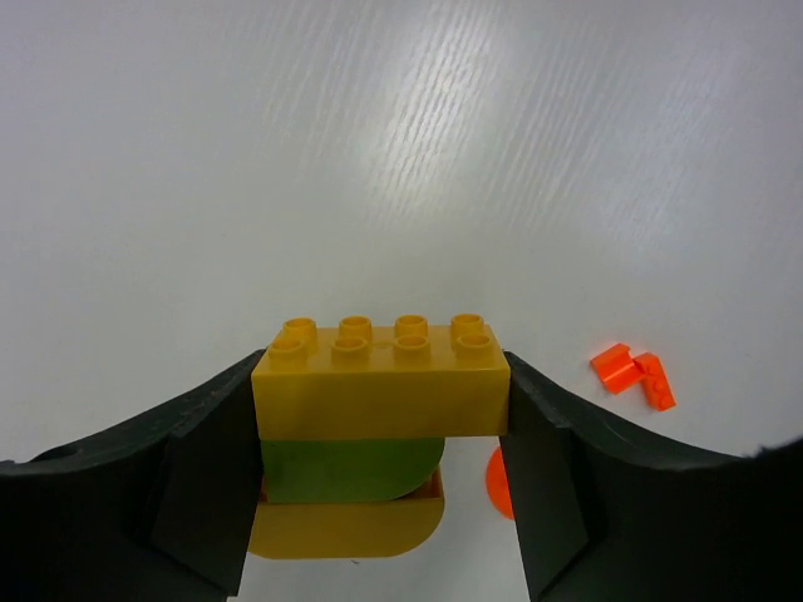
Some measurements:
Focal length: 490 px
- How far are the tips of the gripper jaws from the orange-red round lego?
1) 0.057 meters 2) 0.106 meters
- 2
